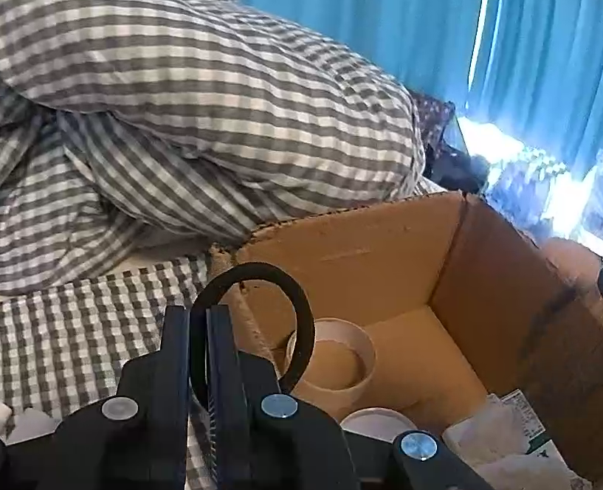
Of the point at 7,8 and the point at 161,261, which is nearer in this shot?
the point at 7,8

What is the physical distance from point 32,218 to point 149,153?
0.541 feet

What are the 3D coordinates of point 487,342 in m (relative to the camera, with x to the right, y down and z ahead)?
(0.186, 0.096, 0.416)

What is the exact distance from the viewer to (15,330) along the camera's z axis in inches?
15.91

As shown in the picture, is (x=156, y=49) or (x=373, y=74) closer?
(x=156, y=49)

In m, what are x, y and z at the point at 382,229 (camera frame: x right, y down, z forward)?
(0.071, -0.012, 0.393)

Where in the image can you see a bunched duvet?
(63, 111)

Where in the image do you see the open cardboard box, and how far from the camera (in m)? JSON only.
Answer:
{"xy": [358, 229], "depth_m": 0.381}

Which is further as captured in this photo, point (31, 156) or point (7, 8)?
point (31, 156)

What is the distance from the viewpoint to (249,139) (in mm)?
328

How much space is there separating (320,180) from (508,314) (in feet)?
0.70

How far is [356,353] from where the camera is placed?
17.27 inches

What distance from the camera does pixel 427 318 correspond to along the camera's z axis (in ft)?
1.59

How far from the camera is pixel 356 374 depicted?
421mm

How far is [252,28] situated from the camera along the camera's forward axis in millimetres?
364

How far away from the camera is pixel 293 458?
7.0 centimetres

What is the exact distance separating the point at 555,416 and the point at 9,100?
0.58 metres

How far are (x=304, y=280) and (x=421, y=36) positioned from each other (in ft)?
6.16

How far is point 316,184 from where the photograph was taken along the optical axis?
354 millimetres
